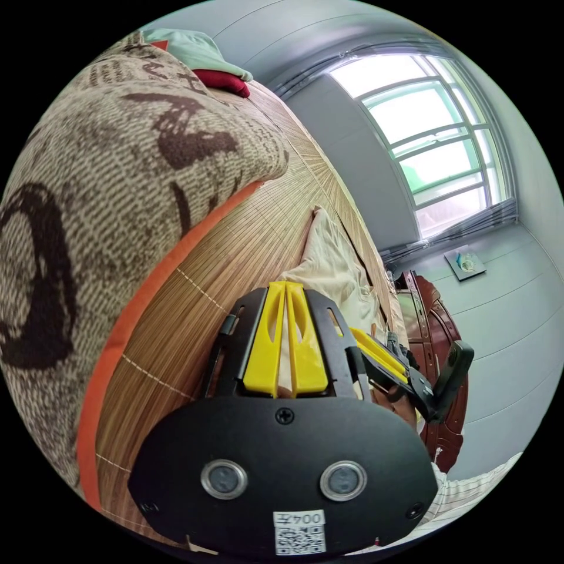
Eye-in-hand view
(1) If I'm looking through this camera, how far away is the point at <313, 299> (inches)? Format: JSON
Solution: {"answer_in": 4.2}
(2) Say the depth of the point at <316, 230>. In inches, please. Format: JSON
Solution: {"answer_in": 13.6}
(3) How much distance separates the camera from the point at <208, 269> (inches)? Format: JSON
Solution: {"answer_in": 5.5}
